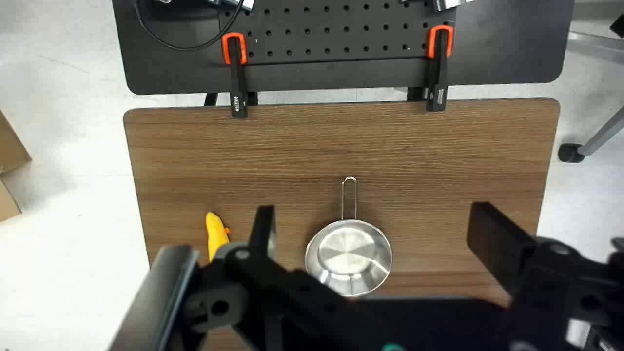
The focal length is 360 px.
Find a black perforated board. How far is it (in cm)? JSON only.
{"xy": [298, 30], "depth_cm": 45.9}
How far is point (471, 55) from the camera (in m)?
0.475
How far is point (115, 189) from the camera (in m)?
1.308
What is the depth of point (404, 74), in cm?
48.2
